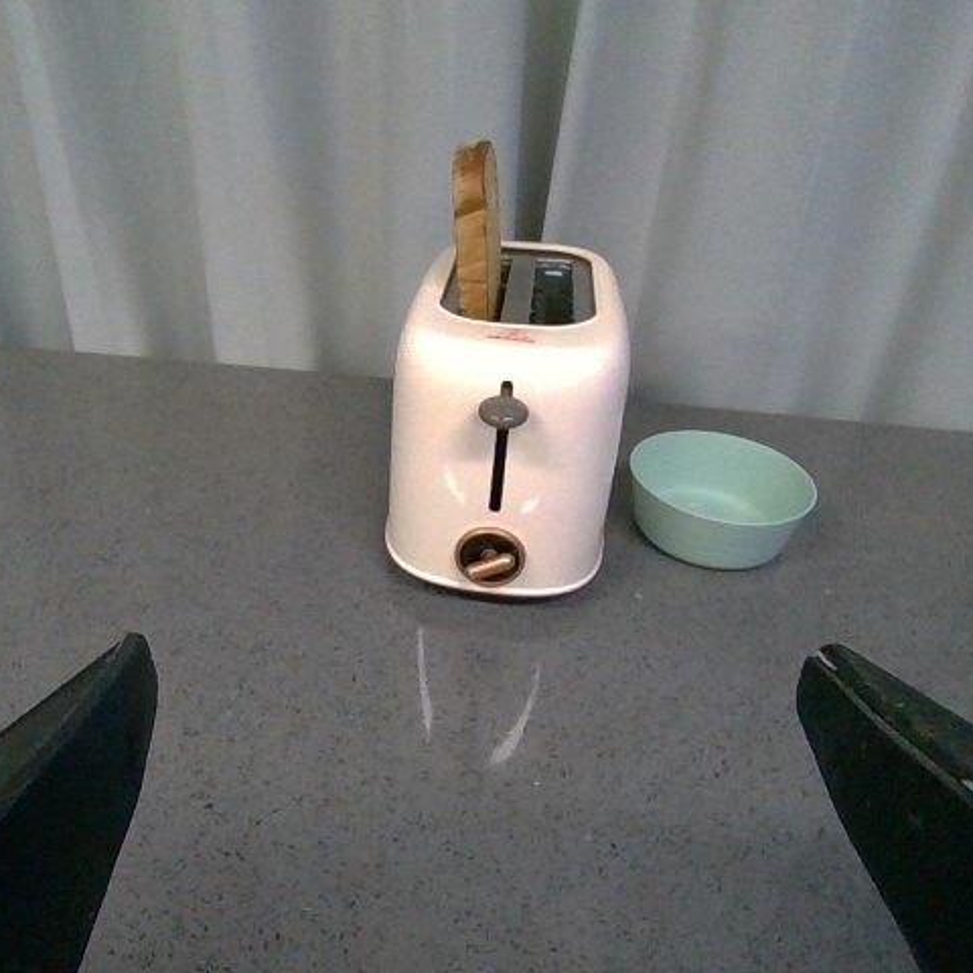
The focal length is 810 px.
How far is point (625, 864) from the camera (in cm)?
34.0
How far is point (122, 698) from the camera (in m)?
0.090
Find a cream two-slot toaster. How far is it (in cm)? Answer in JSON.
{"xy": [509, 404], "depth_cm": 38.7}
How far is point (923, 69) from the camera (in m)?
0.568
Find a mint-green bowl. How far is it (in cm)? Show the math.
Position in the image: (720, 497)
Edge pixels: (633, 484), (802, 518)
Size in the image = √((802 − 633)² + (518 − 484)²) = 172 px
Physical size ≈ 11.3 cm
Distance = focal length × physical size ÷ size in the image = 810 × 11.3 ÷ 172 = 53.2 cm
